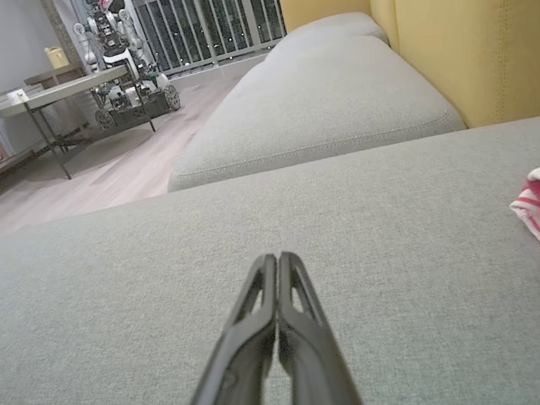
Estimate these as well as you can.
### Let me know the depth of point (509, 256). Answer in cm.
24.2cm

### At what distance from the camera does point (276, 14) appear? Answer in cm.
386.2cm

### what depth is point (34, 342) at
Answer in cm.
30.3cm

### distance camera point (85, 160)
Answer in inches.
99.5in

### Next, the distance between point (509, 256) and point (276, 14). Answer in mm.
4079mm

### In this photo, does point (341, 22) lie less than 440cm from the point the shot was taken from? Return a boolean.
true

